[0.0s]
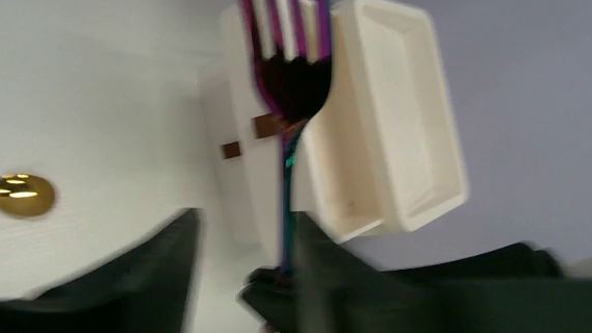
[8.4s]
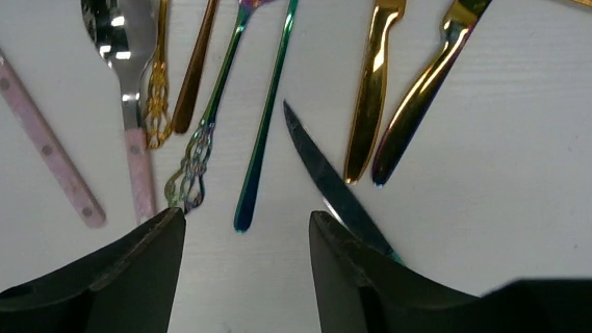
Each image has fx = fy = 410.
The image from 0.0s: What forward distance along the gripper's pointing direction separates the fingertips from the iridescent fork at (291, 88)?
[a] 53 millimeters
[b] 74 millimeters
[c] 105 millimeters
[a] 53 millimeters
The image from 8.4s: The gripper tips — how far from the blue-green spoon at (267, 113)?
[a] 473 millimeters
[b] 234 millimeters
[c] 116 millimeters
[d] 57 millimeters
[c] 116 millimeters
